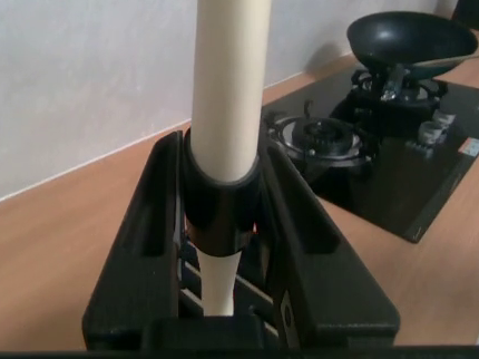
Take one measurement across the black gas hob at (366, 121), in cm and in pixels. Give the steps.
True size ≈ 40.3 cm
Edge pixels: (301, 89), (466, 171)
Size in pixels = √((466 - 301)² + (171 - 89)²) = 184 px
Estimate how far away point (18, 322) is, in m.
0.404
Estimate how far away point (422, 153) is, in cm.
68.6
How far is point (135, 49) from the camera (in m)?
0.695
